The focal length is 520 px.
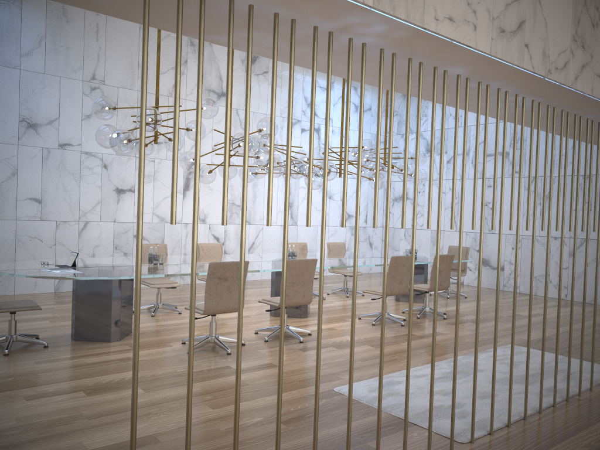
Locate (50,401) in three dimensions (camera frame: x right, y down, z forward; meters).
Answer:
(-1.95, 1.37, 4.05)

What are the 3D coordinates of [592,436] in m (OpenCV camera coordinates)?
(2.11, 1.53, 3.76)

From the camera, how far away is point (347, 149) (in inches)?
107

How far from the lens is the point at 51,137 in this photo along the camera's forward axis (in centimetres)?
895

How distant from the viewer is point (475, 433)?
3690 millimetres

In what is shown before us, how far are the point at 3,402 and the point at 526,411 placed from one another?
403cm

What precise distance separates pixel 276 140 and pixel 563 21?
165 inches

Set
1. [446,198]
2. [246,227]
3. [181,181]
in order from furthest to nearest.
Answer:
1. [446,198]
2. [246,227]
3. [181,181]

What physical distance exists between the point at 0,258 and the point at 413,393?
7214mm

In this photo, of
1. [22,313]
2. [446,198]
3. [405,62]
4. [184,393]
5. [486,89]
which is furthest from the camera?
[446,198]

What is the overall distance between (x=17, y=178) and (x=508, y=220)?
31.9 ft

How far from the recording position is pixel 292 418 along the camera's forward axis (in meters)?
3.88

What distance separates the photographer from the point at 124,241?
9.81m

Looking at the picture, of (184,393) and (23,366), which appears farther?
(23,366)

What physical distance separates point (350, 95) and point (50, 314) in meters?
6.20

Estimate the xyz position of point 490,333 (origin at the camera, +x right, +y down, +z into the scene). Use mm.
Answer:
(2598, 1477, 7100)

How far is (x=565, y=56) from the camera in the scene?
362 centimetres

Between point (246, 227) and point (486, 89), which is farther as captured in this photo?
point (246, 227)

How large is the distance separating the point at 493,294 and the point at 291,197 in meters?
4.95

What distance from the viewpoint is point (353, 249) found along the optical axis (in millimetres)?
13625

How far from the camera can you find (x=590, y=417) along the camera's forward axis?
4129mm

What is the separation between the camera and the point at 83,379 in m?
4.57

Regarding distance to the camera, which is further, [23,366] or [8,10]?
[8,10]
